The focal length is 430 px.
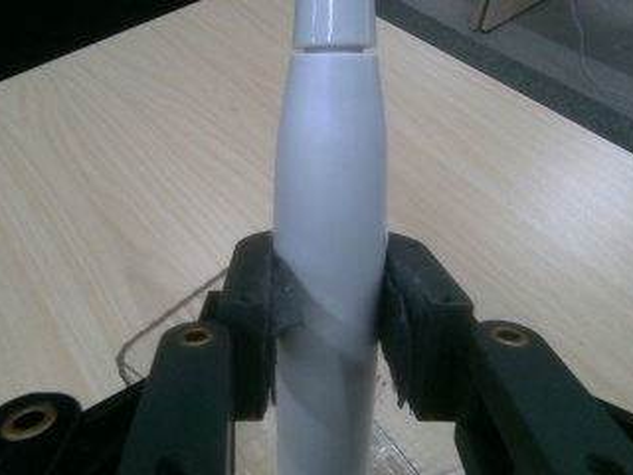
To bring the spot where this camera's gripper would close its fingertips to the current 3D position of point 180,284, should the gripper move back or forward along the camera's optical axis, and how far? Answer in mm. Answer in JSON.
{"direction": "forward", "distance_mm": 165}

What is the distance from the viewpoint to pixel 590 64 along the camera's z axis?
1.485 m

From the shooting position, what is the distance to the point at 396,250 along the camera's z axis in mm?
92

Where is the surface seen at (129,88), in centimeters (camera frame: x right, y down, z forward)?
(-17.7, -14.2, 39.4)

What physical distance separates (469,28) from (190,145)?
158.0cm

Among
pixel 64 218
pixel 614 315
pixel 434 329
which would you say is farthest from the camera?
pixel 64 218

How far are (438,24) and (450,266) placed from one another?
1598 mm

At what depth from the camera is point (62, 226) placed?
0.992ft

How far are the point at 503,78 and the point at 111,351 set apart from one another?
1516 mm

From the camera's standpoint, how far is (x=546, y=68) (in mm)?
1476

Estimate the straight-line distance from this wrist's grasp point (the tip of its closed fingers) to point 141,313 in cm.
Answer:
19.4

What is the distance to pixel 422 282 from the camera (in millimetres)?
80

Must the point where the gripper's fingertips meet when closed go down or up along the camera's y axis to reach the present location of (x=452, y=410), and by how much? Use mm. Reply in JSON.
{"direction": "down", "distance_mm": 24}

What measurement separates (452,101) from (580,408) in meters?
0.368

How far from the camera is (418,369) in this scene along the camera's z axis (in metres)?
0.076

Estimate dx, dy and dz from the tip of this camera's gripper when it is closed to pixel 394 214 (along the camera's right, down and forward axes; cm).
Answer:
(5.5, -2.3, 20.0)

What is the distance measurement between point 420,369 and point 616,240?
0.969ft

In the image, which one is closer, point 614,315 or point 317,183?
point 317,183

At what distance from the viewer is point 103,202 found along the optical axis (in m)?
0.315

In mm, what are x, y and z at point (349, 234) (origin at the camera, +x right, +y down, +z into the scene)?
(6, -1, 82)

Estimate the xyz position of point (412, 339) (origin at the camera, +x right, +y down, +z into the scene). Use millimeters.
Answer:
(17, 18, 77)

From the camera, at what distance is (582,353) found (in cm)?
25.9

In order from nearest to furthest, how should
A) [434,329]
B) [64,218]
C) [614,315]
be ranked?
[434,329] < [614,315] < [64,218]

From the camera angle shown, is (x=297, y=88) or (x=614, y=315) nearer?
(x=297, y=88)

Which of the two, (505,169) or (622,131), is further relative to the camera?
(622,131)

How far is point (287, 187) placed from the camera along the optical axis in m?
0.082

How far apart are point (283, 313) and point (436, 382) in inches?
1.22
